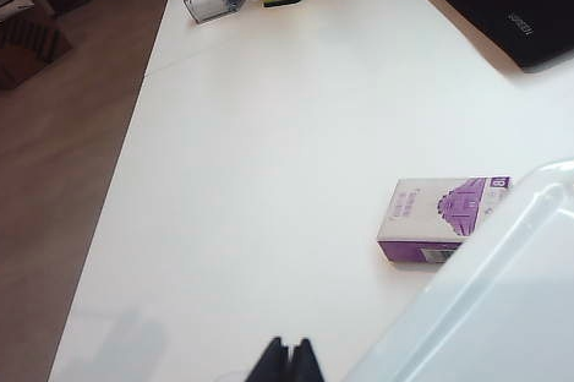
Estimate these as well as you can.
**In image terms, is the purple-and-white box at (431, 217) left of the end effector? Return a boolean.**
false

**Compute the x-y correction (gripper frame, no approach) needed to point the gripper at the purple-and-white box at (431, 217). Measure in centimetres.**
right by 5.7 centimetres / down by 13.2 centimetres

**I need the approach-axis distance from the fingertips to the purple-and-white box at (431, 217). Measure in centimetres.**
approx. 20.4 centimetres

